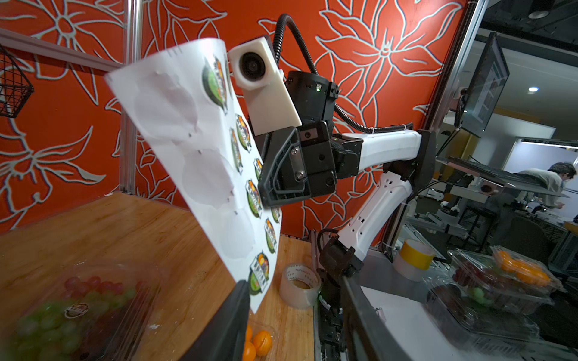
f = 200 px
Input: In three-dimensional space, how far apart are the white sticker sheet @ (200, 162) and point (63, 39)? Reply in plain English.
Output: Approximately 29.0 in.
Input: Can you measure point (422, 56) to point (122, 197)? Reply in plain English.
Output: ~43.2 in
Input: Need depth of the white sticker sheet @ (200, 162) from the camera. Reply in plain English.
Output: Looks like 3.4 in.
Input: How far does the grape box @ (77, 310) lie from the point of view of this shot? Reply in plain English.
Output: Around 10.9 in.
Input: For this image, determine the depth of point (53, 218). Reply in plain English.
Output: Around 20.8 in.
